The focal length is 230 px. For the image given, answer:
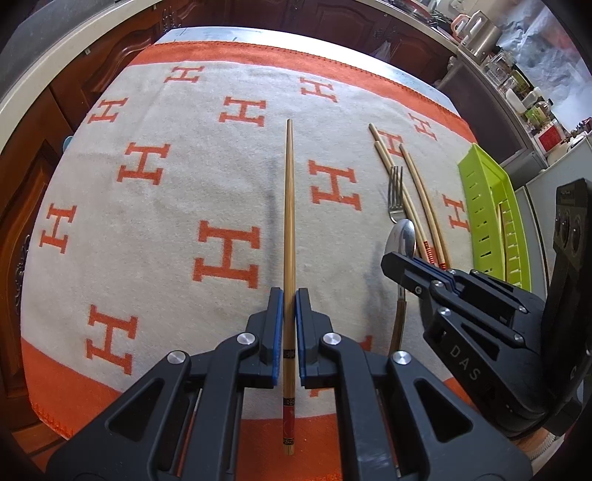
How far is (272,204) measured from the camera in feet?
0.581

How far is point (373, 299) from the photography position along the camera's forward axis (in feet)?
0.549

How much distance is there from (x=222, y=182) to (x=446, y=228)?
0.783 feet

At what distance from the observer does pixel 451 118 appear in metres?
0.337

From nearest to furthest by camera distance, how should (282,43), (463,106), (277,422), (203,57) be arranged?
(277,422)
(203,57)
(282,43)
(463,106)

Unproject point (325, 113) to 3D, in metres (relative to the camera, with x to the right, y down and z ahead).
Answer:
(0.041, -0.136, 0.232)

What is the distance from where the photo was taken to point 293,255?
136 mm

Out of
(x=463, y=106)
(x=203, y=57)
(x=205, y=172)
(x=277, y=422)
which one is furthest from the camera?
(x=463, y=106)

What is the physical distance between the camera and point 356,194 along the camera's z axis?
199mm

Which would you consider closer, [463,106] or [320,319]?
[320,319]

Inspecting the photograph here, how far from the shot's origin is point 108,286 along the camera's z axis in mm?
125

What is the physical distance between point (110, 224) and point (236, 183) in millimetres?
112

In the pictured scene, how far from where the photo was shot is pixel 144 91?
0.194m

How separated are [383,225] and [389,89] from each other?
26.8 cm

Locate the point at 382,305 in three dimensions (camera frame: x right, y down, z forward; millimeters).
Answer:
(75, 60, 167)

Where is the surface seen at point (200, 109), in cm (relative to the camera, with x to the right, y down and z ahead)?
(-9.2, -12.7, 19.8)

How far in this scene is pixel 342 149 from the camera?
0.216m

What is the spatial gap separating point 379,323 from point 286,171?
140mm

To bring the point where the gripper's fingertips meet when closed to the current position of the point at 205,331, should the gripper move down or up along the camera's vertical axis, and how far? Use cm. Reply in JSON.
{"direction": "down", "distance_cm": 3.1}

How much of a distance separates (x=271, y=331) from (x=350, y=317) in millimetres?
94

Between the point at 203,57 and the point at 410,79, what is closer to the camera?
the point at 203,57

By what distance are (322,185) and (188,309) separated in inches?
5.74

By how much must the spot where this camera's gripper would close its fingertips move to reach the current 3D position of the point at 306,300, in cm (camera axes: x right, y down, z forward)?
(0.8, -0.2, -2.4)

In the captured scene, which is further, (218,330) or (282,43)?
(282,43)

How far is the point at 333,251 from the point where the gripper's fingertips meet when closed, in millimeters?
59

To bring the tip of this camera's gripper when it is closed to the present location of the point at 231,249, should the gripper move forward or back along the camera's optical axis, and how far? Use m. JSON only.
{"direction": "forward", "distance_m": 0.027}

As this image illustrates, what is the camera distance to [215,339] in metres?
0.134
